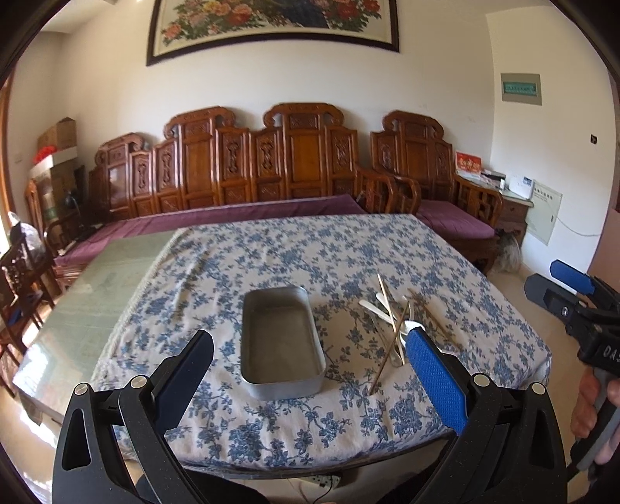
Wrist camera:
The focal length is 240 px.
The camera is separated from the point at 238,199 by 147 cm.
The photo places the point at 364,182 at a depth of 136 cm.
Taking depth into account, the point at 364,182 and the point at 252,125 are 82 cm apart.
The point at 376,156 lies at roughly 148 cm from the camera.
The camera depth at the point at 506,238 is 141 cm.
